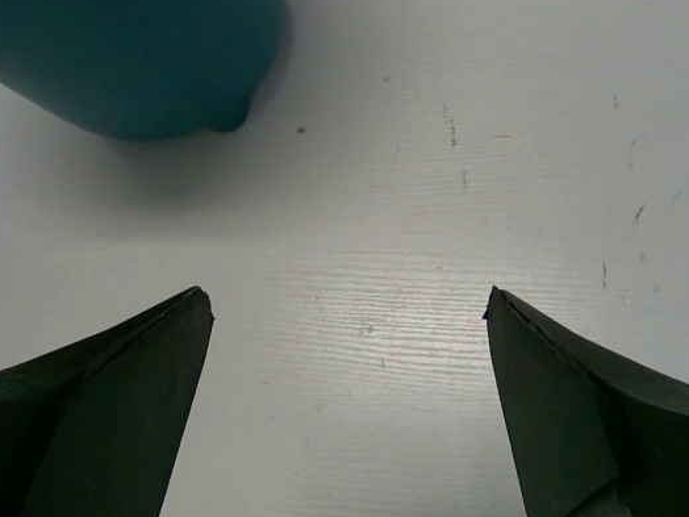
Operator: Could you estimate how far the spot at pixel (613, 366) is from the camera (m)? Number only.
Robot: 0.089
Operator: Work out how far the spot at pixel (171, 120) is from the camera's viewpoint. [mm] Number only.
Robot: 363
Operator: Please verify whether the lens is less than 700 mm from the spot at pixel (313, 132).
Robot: yes
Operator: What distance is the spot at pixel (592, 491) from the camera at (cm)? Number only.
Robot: 8.0
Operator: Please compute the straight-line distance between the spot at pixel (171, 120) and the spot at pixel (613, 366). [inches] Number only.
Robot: 13.5
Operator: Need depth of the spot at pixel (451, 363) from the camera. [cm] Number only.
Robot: 30.4
